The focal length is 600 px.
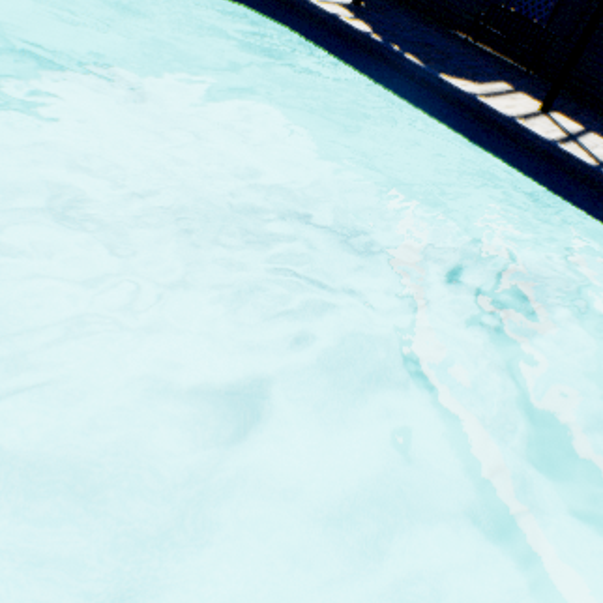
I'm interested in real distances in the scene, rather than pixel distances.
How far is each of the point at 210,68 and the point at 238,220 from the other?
5.07 m

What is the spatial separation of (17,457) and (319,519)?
2.66 m

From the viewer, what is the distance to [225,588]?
206 inches

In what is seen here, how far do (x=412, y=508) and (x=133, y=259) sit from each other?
14.4ft

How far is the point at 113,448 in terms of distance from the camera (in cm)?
581

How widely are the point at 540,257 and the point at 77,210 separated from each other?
720 centimetres

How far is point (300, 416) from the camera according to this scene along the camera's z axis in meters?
6.74

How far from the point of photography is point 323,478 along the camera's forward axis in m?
6.26

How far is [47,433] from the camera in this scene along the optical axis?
572 centimetres

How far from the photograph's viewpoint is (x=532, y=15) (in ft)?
42.9

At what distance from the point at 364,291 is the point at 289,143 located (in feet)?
14.4

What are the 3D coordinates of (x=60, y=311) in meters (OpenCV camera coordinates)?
(-2.53, 0.05, 6.77)

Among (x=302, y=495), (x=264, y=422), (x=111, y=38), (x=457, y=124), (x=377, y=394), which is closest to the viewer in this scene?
(x=302, y=495)

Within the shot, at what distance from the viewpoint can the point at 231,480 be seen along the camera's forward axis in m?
5.93

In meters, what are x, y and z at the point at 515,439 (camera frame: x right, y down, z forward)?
(2.53, 1.56, 7.10)

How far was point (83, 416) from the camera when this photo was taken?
19.5 feet

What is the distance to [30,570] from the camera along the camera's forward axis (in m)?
4.92

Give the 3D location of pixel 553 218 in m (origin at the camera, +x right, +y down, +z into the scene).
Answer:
(4.17, -1.39, 9.44)

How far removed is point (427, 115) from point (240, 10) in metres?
4.59

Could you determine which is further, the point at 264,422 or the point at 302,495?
the point at 264,422

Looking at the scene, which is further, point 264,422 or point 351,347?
point 351,347

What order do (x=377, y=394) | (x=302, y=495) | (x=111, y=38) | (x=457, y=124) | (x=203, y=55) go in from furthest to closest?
(x=203, y=55) → (x=111, y=38) → (x=457, y=124) → (x=377, y=394) → (x=302, y=495)

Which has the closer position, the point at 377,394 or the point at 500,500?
the point at 500,500
